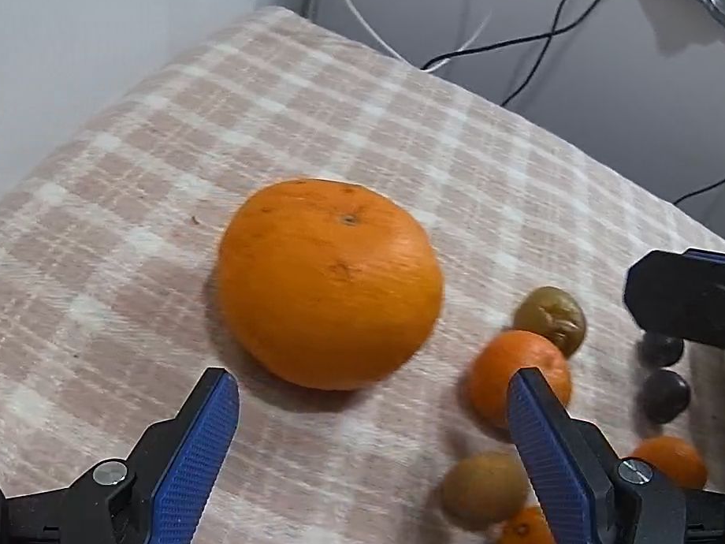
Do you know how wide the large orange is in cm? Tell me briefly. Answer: About 7.1 cm.
